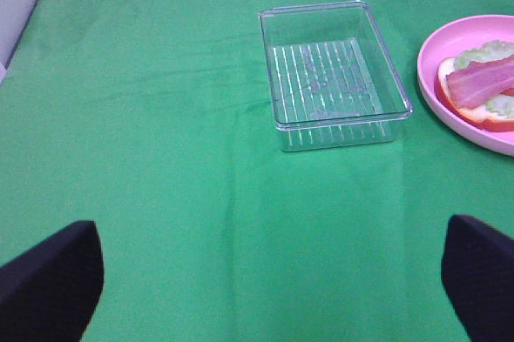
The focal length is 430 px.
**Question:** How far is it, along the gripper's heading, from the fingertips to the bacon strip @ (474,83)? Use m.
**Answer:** Close to 0.343 m.

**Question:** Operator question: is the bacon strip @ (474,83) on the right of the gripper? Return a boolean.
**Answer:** True

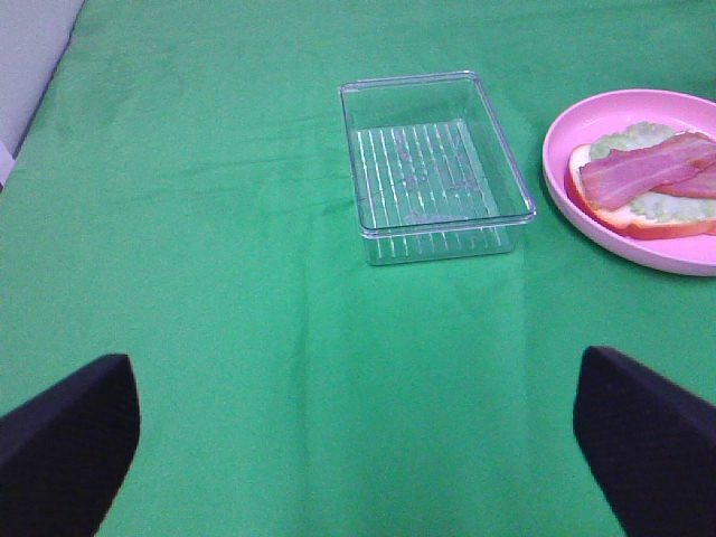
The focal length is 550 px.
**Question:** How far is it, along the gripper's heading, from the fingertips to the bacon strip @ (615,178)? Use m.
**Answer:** Close to 0.343 m.

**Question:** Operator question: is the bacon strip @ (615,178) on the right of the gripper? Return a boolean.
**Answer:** True

